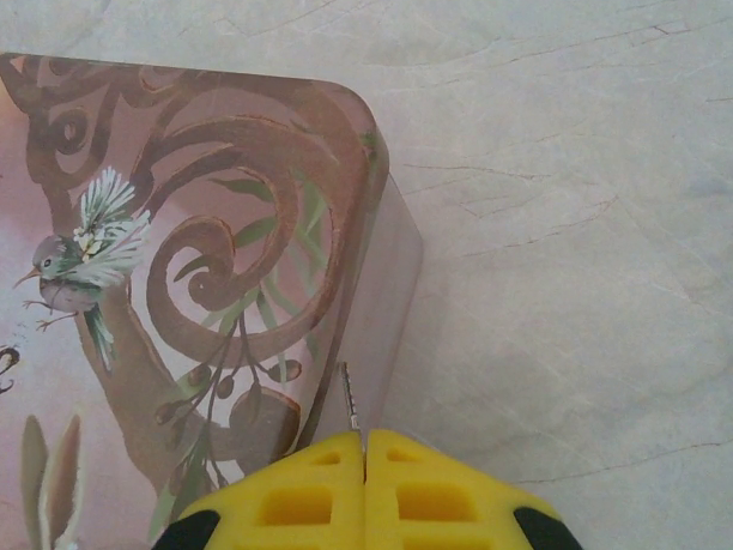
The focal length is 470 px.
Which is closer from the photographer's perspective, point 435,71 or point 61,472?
point 61,472

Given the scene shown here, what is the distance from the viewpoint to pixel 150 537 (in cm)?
8.5

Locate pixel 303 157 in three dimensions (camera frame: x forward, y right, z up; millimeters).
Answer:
(99, -13, 25)

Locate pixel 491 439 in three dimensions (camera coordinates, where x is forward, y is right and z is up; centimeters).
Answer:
(15.2, 4.1, -5.3)

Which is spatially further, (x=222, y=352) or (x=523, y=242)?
(x=523, y=242)

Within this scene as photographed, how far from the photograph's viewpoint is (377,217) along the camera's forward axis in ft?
0.356

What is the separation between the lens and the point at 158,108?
10.9 centimetres

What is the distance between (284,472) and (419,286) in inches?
4.11

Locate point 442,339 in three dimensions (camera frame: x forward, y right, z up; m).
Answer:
(0.163, 0.026, -0.022)

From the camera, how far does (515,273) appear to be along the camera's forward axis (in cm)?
16.2

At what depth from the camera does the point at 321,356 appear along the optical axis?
0.093 meters

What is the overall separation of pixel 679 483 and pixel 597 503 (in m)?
0.024

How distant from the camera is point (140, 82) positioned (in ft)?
0.370

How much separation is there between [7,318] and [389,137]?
0.138 meters

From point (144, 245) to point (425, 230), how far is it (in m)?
0.102

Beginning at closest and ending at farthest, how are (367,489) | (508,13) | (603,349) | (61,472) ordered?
(367,489), (61,472), (603,349), (508,13)

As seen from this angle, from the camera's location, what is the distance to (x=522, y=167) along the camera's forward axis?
0.169 m

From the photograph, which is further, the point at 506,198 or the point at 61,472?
the point at 506,198

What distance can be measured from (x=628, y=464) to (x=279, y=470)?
11.7 centimetres

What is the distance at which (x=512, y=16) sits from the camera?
183mm

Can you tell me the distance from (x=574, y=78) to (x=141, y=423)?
0.575ft

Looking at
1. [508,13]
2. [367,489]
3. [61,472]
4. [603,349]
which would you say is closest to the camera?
[367,489]

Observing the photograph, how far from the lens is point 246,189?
0.099 meters
